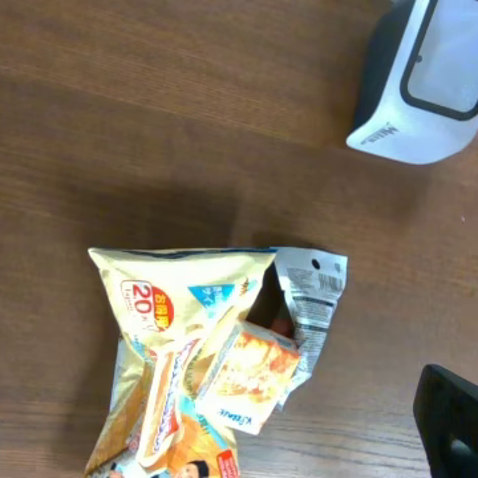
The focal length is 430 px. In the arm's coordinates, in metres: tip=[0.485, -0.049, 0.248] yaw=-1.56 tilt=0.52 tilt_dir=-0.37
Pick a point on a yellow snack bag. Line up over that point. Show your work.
Yellow snack bag: at (181, 292)
Spot straight below the gripper: (145, 299)
Error right in the image: about 0.023 m
Error up in the image: about 0.004 m
Image right, in the arm's axes = (cos(yaw), sin(yaw)) = (cos(-1.56), sin(-1.56)) = (0.011, -1.000)
Image up, in the arm's axes = (-sin(yaw), cos(yaw)) = (1.000, 0.011)
Move = error right * image right + error up * image up = 0.023 * (0.011, -1.000) + 0.004 * (1.000, 0.011) = (0.004, -0.023) m
Goal = tip + move = (0.485, -0.049) + (0.004, -0.023) = (0.489, -0.072) m
Distance to move = sqrt(0.004^2 + (-0.023)^2) = 0.023 m
Lined up to begin with (within 0.02 m)? 0.023 >= 0.02, so no
